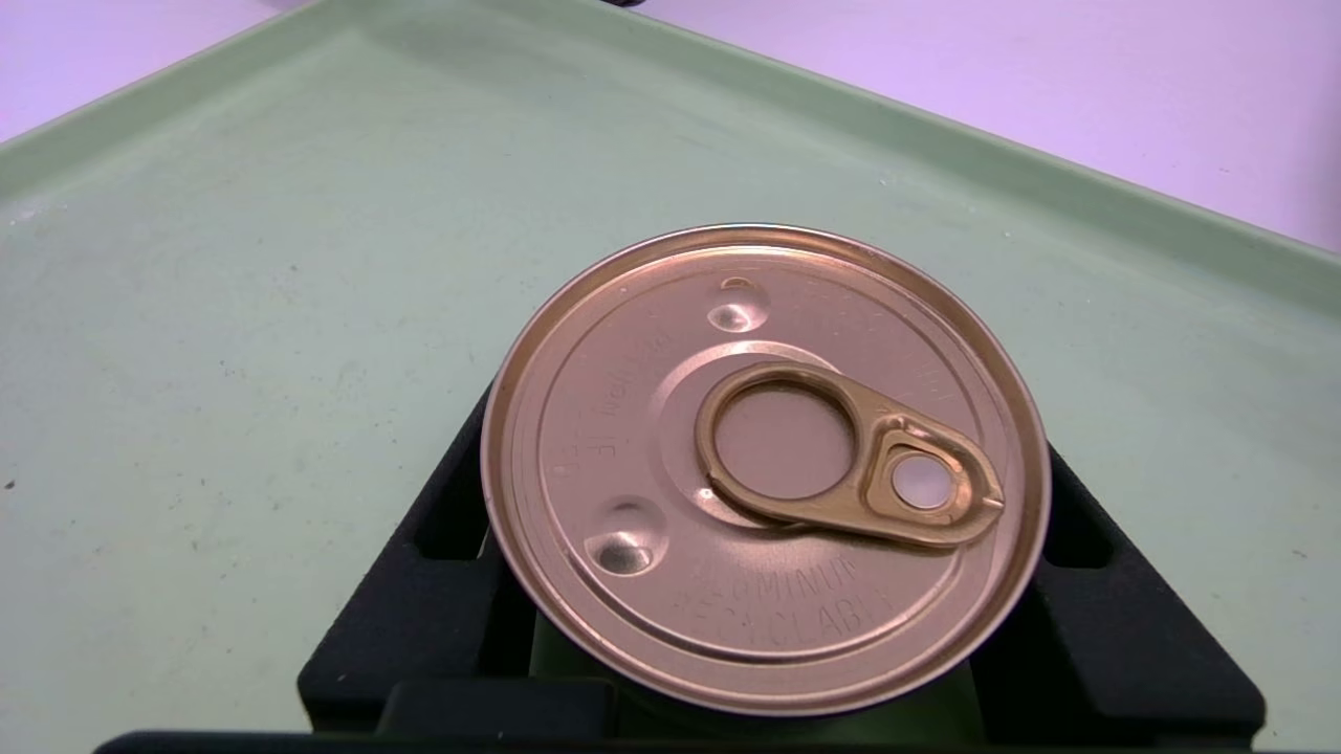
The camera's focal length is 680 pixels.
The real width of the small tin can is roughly 2.7 in.
